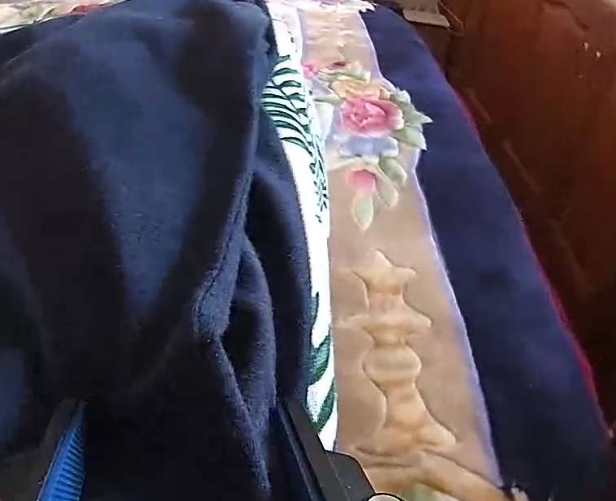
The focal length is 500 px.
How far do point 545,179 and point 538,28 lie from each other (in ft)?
1.42

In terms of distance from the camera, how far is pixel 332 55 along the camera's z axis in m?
0.97

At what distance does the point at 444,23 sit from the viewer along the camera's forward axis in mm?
1843

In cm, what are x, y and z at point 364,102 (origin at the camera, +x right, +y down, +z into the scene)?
(10.1, -24.5, 82.8)

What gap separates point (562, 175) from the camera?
1.23 metres

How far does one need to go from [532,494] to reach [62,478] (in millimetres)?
407

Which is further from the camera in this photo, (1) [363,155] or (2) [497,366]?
(1) [363,155]

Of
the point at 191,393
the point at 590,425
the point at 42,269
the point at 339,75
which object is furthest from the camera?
the point at 339,75

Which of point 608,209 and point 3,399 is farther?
point 608,209

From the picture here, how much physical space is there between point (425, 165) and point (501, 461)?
0.43m

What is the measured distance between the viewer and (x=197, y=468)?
10.3cm

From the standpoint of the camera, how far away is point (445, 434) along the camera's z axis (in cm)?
40.4

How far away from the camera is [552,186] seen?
1277mm

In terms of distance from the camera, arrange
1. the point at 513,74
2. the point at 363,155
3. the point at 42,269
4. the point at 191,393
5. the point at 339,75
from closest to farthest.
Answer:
the point at 191,393 → the point at 42,269 → the point at 363,155 → the point at 339,75 → the point at 513,74

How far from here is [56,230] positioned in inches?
5.35

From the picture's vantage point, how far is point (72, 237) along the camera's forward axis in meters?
0.13

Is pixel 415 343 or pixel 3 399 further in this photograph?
pixel 415 343

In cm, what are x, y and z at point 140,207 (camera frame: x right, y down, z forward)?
(-4.6, -1.2, 13.6)

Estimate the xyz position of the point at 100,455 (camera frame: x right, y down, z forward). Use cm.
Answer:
(-4.7, 4.9, 10.6)

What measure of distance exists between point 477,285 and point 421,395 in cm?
16.1

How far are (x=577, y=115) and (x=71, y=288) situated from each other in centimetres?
133.4

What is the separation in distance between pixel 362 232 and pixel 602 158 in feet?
2.78

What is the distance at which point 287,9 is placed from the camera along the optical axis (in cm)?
118.8
